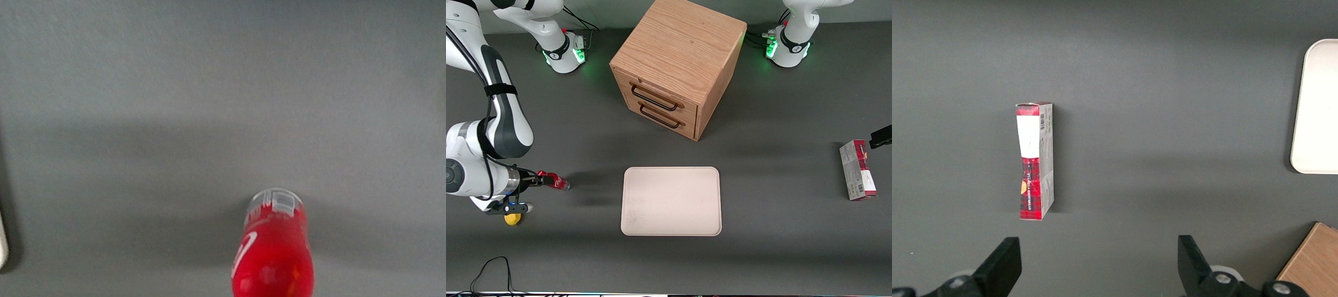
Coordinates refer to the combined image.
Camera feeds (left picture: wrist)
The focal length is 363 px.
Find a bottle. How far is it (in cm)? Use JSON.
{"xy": [272, 284], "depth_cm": 19.0}
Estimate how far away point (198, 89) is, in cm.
29.2
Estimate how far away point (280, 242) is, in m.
0.22
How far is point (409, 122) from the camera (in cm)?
29.9
